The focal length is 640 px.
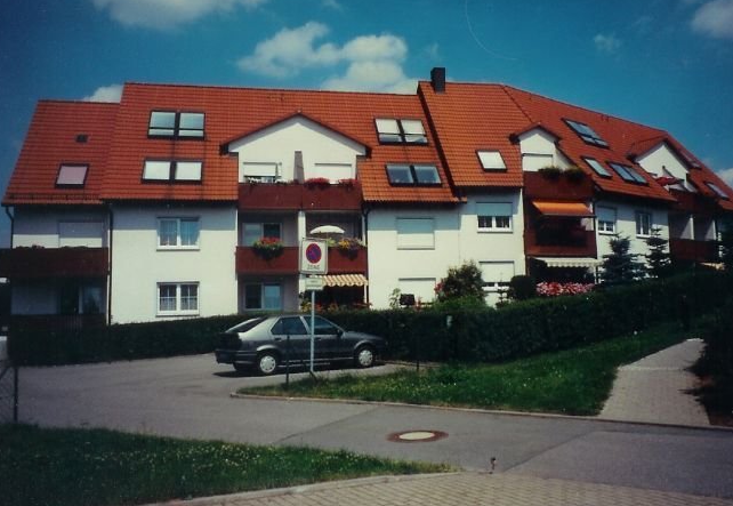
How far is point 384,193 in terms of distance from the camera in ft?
94.0

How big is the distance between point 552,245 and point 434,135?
7.84 meters

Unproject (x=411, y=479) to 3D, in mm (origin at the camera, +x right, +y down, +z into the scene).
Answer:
(493, 2472, 7000)

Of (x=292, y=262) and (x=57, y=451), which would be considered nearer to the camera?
(x=57, y=451)

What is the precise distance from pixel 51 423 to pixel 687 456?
971 cm

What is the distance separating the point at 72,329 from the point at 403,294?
547 inches

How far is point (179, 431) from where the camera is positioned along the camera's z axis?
10410 mm

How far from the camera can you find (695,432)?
8.88 metres

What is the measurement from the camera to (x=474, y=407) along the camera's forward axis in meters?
11.3

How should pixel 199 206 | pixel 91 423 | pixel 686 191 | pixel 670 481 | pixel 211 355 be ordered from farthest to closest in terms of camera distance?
pixel 686 191 > pixel 199 206 > pixel 211 355 > pixel 91 423 > pixel 670 481

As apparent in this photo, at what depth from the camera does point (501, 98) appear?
33.4m

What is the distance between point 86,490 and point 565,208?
2600 centimetres

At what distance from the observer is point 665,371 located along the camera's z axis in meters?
13.6

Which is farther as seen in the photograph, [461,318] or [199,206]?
[199,206]

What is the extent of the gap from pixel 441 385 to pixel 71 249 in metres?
17.0

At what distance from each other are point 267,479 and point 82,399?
7850 mm

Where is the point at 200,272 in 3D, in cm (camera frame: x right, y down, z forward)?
(-702, 82, 2713)

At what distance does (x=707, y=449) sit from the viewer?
25.8 feet

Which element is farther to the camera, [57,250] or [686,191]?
[686,191]

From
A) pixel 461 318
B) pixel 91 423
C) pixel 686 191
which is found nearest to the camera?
pixel 91 423

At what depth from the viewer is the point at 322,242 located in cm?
1408

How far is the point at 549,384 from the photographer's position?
481 inches

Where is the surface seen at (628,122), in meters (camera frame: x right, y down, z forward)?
(15.87, -7.88, 38.86)
